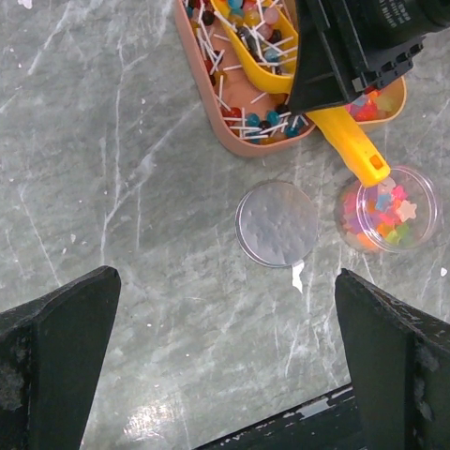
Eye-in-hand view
Q1. Robot, how far forward along the approach axis is the gummy tray at (241, 93) from your fingertips?
A1. about 27.6 centimeters

Q2. Robot, how far forward along the approach axis is the round silver lid from your fingertips?
A2. about 18.6 centimeters

Q3. Robot, how far forward along the approach axis is the yellow scoop from your fingertips?
A3. about 19.8 centimeters

Q4. Should the end effector go left or right so it's aligned with the yellow scoop?
A4. right

Q5. How far must I translate sideways so my jaws align with the gummy tray at (241, 93)?
A5. right: 0.3 centimeters

